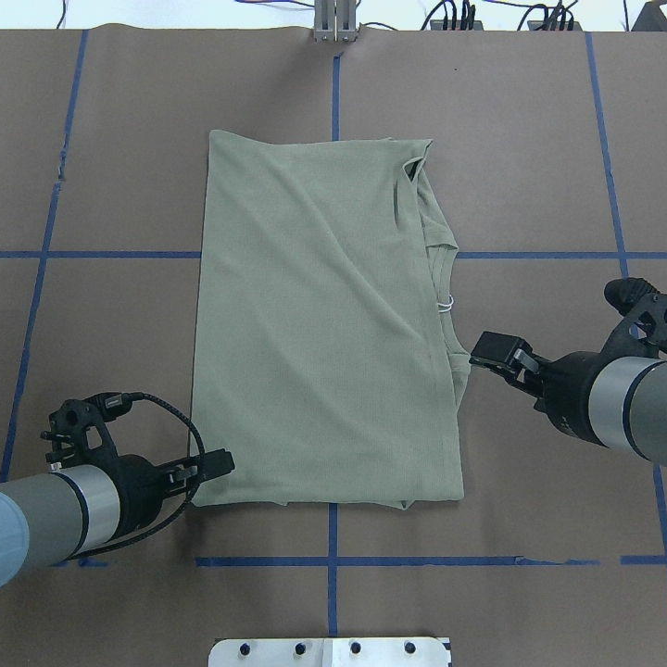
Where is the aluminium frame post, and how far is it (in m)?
(334, 20), 0.991 m
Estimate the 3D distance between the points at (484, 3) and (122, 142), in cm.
71.2
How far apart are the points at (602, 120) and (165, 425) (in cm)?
77.1
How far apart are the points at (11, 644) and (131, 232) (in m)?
0.526
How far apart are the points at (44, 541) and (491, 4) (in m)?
1.157
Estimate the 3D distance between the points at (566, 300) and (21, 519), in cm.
69.4
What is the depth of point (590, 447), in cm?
80.6
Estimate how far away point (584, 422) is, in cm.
51.7
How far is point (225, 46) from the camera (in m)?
1.027
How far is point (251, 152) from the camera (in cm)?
92.8
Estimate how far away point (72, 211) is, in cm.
92.5
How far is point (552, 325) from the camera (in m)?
0.866
